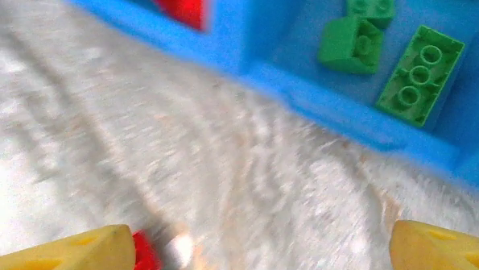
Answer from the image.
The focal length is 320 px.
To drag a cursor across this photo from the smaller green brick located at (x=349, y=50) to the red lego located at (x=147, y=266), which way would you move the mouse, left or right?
Left
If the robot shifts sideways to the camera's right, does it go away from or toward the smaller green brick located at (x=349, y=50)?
Toward
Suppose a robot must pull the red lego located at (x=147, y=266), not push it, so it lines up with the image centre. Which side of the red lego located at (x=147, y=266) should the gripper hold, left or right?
Right
